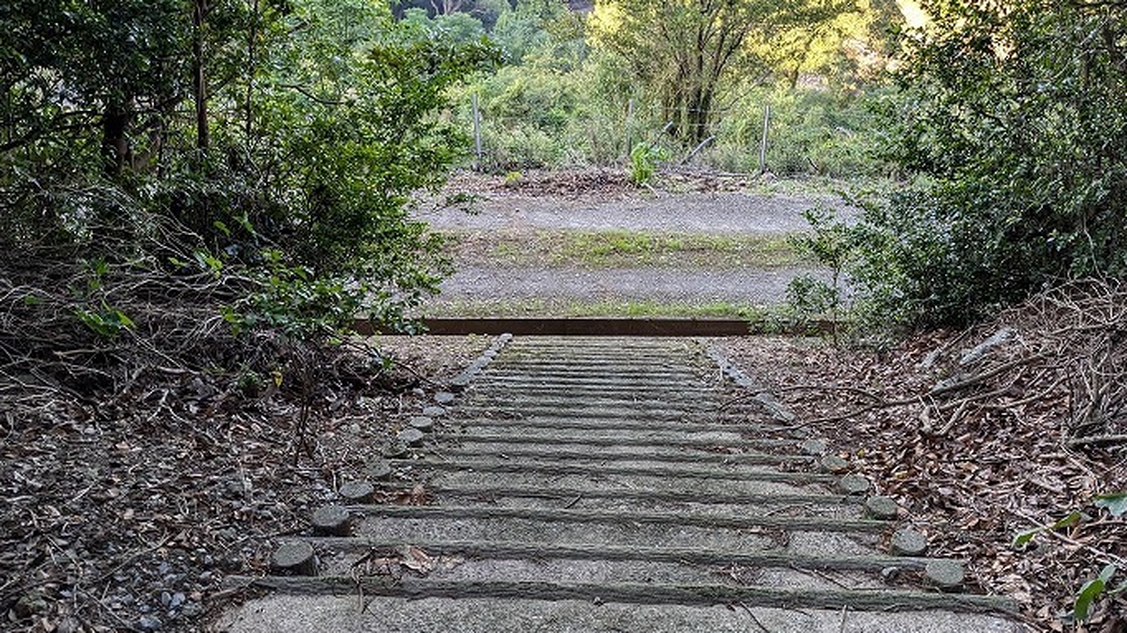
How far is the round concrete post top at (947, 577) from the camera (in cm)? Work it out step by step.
Endpoints: (924, 575), (965, 575)
Physical size ≈ 13.0 cm
Apparent size = 965 − 924 = 41 px
Focal length ≈ 800 px
Depth = focal length × physical size / apparent size = 800 × 13.0 / 41 = 253.7 cm
